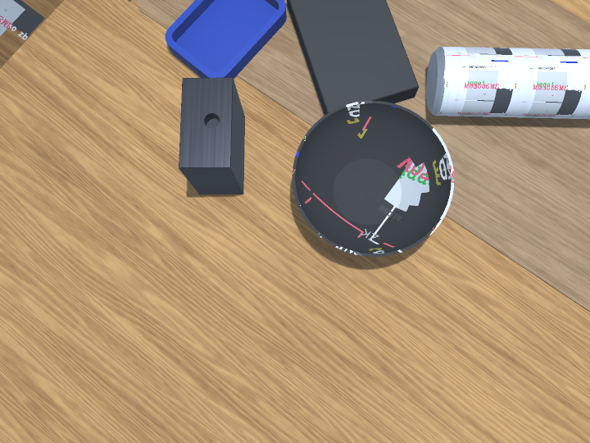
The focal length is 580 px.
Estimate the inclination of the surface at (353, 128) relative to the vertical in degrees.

35

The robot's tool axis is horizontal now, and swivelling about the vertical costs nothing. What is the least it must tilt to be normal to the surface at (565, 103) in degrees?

32

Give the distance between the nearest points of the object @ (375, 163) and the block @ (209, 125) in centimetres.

4

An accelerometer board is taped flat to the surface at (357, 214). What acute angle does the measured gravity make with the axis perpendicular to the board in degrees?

0

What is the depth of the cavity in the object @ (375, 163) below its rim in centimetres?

4

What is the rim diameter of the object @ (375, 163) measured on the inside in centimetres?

11

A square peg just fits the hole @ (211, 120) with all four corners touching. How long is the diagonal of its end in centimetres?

1

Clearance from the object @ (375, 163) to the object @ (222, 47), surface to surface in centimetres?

9

